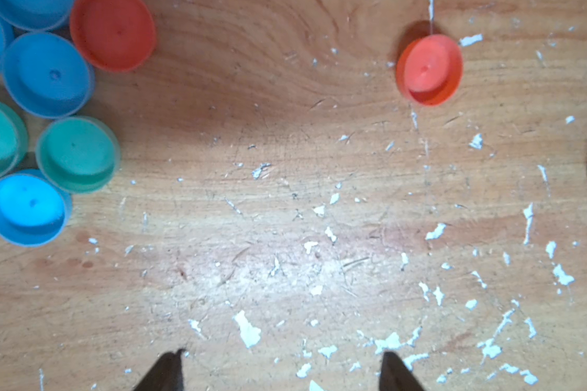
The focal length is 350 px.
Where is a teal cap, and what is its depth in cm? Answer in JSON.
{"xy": [77, 151], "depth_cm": 12.9}
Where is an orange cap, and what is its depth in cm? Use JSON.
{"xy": [112, 26], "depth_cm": 12.2}
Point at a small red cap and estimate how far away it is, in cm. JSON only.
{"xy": [430, 66], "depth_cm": 14.6}
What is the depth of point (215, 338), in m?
0.166
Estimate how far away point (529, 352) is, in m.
0.209
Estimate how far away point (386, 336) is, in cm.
18.5
